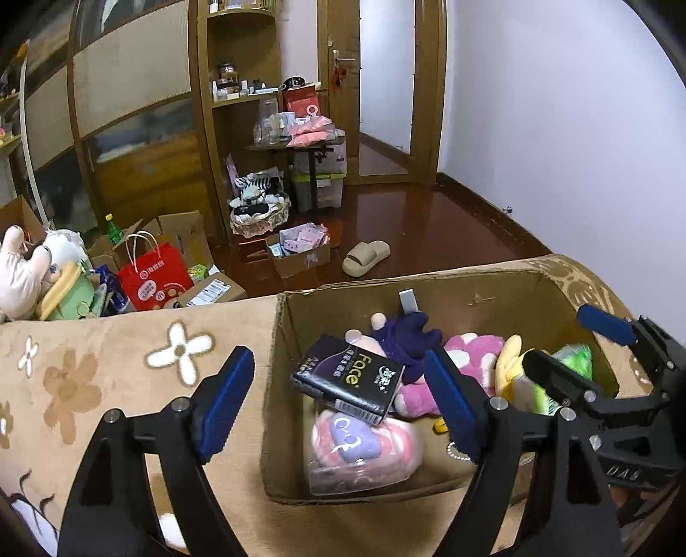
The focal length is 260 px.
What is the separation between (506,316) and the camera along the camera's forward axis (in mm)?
227

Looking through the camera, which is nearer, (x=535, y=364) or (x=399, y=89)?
(x=535, y=364)

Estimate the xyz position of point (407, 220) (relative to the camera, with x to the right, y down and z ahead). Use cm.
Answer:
(39.8, -34.9, 149.0)

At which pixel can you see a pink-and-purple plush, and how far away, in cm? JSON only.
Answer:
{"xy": [365, 441], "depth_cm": 14.2}

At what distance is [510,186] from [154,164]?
1.92 metres

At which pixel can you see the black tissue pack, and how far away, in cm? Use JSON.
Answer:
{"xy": [347, 379], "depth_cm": 15.7}

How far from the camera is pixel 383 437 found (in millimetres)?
152

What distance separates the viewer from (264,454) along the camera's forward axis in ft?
0.33

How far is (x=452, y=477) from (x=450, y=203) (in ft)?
6.01

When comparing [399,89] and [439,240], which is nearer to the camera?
[439,240]

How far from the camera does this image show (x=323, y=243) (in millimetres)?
1055

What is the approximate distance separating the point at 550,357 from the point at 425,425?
13.9 cm

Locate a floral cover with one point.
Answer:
[107, 364]

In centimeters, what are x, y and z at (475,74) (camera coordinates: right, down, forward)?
(90.4, -136.2, 117.1)

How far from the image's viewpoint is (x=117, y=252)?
70.2 centimetres

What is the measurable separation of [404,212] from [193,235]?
3.924 ft

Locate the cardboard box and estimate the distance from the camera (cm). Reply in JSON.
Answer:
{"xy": [506, 296], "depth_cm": 21.1}

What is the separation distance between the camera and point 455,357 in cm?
21.1

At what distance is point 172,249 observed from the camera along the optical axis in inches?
28.48

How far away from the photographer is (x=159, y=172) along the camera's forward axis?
0.97 m

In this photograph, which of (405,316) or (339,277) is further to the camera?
(339,277)
